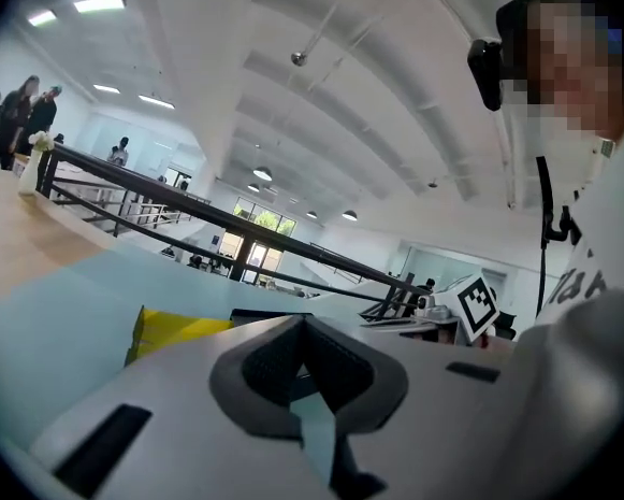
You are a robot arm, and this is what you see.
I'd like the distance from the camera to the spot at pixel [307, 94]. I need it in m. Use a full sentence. From the viewpoint of this photo, the spot at pixel [307, 94] is 2.248 m away.
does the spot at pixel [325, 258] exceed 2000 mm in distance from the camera no
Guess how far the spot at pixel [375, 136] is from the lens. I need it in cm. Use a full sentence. The distance from the camera to the spot at pixel [375, 136] is 281.5 cm.
